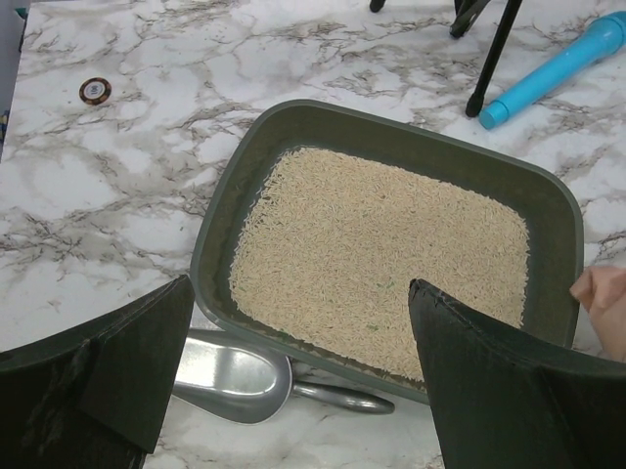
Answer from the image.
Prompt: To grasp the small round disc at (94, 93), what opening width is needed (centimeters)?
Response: roughly 4.0 cm

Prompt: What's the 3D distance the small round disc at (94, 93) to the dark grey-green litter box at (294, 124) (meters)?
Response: That's roughly 0.273 m.

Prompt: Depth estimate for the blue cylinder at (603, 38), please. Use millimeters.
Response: Roughly 468 mm from the viewpoint.

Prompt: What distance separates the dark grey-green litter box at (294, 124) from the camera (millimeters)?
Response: Roughly 432 mm from the viewpoint.

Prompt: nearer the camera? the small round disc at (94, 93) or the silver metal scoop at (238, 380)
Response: The silver metal scoop is nearer.

